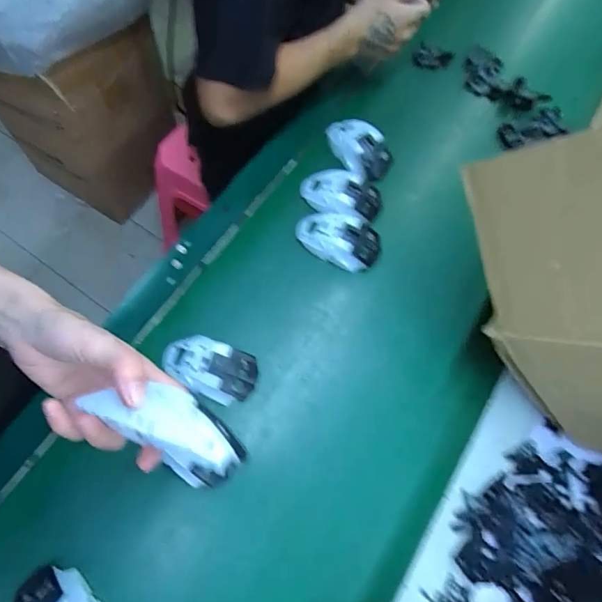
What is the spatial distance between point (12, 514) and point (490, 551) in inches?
20.62

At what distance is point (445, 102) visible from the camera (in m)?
0.749

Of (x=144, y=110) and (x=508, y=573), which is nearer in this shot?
(x=508, y=573)

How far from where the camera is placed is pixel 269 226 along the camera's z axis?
23.80 inches

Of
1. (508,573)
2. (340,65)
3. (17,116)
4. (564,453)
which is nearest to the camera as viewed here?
(508,573)

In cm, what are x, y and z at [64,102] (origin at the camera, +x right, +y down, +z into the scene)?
(-54.1, -45.4, 88.2)

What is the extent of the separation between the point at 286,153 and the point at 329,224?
0.162 m

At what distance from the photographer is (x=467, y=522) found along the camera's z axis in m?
0.492

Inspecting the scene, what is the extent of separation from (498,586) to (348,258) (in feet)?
1.313

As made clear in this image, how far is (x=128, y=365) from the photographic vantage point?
24.7cm

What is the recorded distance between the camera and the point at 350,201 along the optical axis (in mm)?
604

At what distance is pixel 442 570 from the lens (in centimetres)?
47.5

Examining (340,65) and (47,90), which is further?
(47,90)

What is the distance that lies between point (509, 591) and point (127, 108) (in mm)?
1201

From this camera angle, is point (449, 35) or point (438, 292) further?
point (449, 35)

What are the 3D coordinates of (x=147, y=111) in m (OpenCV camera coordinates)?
(-0.410, -0.505, 1.046)

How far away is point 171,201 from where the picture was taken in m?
0.987

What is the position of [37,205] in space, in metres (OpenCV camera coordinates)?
(-1.032, -0.374, 1.513)

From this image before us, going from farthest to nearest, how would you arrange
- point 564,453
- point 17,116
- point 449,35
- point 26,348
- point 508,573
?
point 17,116 → point 449,35 → point 564,453 → point 508,573 → point 26,348

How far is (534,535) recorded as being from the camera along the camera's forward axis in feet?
1.613

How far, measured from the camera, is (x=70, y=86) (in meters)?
0.978

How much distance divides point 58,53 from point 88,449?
3.214 ft

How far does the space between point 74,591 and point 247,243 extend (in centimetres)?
44.2
